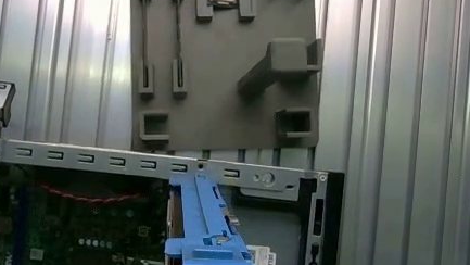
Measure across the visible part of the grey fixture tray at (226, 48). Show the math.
Physical size ≈ 20.2 cm
Opposite edges: (131, 52), (320, 49)
Apparent size = sqrt((320 - 131)^2 + (52 - 49)^2) = 189 px
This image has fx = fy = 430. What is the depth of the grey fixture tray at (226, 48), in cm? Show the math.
Distance from the camera = focal length * physical size / apparent size = 430 * 20.2 / 189 = 46.0 cm
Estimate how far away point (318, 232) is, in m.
0.314
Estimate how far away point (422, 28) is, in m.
0.500
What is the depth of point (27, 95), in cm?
47.6
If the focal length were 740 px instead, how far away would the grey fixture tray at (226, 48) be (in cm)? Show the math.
Distance from the camera = focal length * physical size / apparent size = 740 * 20.2 / 189 = 79.1 cm
